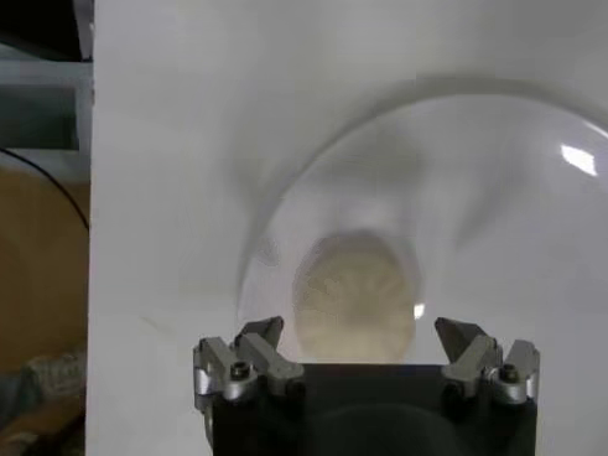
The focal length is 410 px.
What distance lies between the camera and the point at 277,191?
292mm

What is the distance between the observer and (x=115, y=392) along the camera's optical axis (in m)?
0.309

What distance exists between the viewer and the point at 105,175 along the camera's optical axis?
305 mm

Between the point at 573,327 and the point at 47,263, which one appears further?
the point at 47,263

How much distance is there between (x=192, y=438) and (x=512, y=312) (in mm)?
249

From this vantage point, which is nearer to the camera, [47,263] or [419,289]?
[419,289]

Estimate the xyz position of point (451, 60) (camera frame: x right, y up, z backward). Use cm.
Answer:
(10.4, 11.8, -27.5)

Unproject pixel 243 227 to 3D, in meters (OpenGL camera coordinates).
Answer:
(-0.042, 0.000, -0.295)

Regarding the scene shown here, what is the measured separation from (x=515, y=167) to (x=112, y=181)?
286mm

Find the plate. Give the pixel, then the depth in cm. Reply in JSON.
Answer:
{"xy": [523, 223], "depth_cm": 27.2}

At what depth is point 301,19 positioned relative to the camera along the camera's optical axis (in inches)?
11.26

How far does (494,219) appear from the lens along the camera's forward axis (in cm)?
27.3

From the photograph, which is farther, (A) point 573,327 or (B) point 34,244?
(B) point 34,244

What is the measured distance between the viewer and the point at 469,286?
27.7 centimetres

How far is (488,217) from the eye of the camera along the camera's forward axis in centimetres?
27.4

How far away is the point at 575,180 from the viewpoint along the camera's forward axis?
26.4 cm

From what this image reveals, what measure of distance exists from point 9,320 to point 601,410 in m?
1.274

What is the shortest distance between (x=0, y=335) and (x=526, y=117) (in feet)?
4.250

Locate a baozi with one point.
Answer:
[356, 295]
